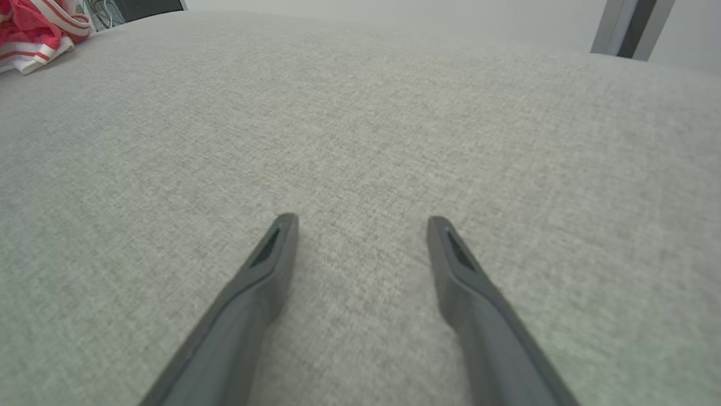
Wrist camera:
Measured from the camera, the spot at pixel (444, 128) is 5.6 inches away.
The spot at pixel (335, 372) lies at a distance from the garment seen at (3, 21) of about 17.6 inches.
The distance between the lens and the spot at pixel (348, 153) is 5.3 inches.
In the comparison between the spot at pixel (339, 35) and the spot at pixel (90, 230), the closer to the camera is the spot at pixel (90, 230).
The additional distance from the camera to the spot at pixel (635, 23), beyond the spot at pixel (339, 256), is 12.0 inches.
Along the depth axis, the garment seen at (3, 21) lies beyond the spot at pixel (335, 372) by 8.6 inches.
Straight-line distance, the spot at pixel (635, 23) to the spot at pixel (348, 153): 19.4 inches.
